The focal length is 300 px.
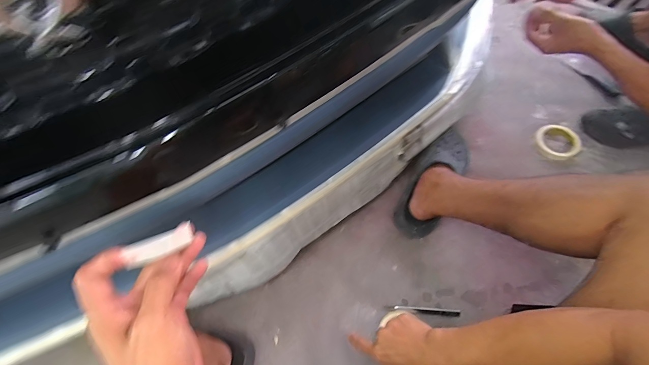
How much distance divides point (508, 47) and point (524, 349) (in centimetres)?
85.5

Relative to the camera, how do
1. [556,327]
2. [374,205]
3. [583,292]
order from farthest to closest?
[374,205]
[583,292]
[556,327]

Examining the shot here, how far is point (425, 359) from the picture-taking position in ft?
1.357

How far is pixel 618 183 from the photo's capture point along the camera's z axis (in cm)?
39.8

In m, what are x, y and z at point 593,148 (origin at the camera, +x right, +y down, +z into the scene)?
(0.697, -0.089, 0.775)

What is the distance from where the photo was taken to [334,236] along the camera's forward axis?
26.25 inches

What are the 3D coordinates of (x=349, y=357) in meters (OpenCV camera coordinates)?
(0.048, 0.335, 0.574)

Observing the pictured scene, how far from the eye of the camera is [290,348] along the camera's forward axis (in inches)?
22.93

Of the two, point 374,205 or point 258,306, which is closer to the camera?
point 258,306

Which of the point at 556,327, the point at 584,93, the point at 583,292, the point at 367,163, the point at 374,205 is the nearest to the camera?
the point at 556,327

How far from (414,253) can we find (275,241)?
31.8cm

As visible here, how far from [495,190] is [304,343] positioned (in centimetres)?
45.7

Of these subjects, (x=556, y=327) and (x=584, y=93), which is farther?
(x=584, y=93)

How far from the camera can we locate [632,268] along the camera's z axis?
1.148 ft

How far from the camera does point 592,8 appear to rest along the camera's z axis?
1007 millimetres

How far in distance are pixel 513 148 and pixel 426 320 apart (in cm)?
48.2

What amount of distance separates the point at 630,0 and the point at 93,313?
1.866 m

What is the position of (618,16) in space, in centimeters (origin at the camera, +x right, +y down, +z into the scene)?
(91.5, -51.8, 93.2)

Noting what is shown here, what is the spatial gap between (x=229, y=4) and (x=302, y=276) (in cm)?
51.8

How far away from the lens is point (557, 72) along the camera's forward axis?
2.896 ft

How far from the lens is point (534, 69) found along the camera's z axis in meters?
0.871

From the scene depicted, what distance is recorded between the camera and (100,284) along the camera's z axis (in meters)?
0.238

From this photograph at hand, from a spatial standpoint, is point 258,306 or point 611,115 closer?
point 258,306
